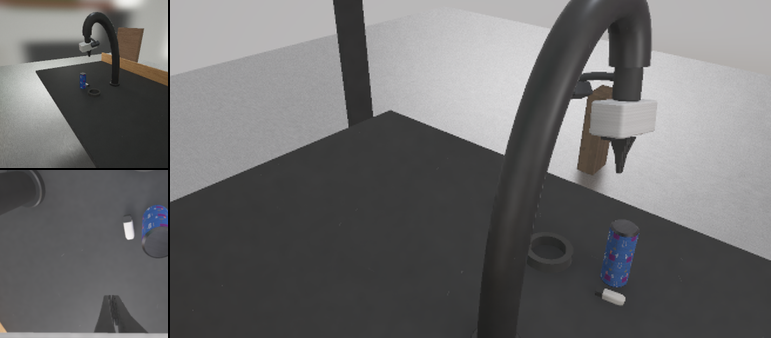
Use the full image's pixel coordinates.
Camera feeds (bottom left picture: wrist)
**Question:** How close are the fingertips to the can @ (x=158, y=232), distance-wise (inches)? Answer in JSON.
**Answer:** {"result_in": 6}

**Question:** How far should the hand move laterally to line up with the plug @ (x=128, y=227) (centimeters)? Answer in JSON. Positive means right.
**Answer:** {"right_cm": 6}

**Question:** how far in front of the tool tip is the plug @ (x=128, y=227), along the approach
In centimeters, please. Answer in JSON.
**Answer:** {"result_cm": 25}

